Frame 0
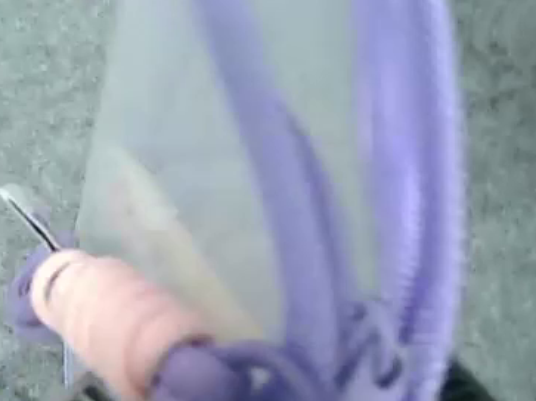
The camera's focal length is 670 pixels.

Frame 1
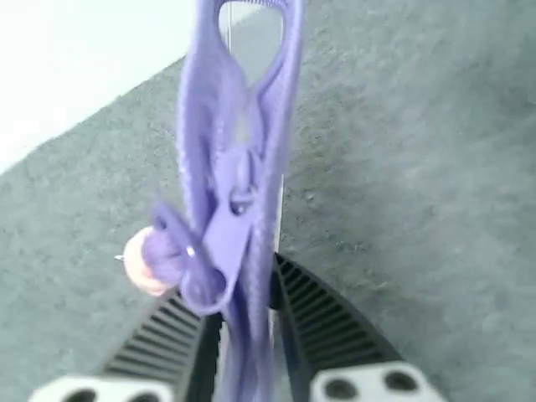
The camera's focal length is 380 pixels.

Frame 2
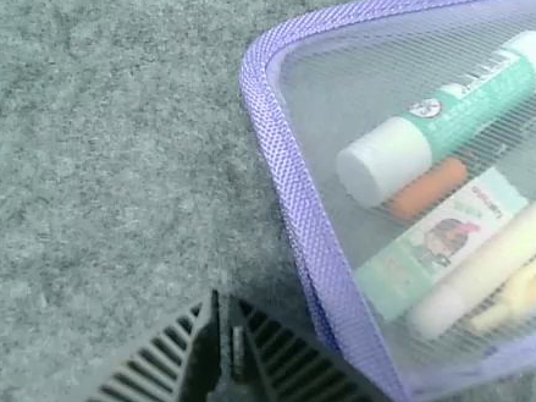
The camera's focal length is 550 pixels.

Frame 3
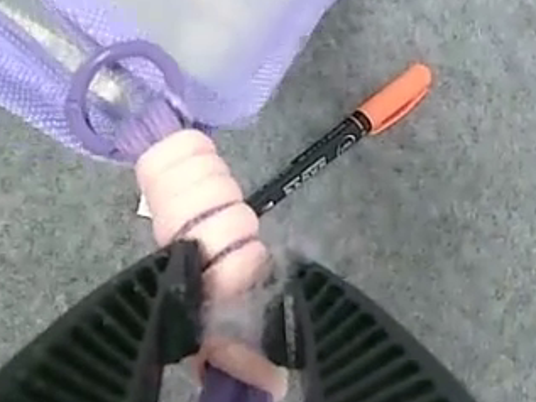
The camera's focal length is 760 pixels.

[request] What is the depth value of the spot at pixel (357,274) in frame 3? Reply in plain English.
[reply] About 34.4 cm.
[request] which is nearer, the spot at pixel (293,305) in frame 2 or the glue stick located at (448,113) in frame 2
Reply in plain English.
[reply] The spot at pixel (293,305) in frame 2 is nearer.
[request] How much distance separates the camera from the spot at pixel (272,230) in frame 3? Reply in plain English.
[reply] It's about 33.0 cm away.
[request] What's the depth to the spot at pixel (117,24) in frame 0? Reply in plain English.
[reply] Looks like 33.7 cm.
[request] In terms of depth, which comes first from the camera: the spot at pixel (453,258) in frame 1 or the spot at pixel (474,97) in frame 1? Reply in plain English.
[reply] Going with the spot at pixel (453,258) in frame 1.
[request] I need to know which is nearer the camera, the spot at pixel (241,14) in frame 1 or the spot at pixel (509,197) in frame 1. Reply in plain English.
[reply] The spot at pixel (509,197) in frame 1 sits closer.
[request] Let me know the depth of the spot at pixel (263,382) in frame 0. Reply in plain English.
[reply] It's 9.8 cm away.
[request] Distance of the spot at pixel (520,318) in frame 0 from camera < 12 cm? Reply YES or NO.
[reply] NO
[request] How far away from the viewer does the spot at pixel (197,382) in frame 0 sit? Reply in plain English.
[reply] About 9.6 cm from the camera.
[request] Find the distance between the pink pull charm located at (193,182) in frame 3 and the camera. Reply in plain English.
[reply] Close to 14.4 cm.
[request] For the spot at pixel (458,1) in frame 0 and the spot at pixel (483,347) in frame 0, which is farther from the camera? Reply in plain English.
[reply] The spot at pixel (458,1) in frame 0, it's more distant.
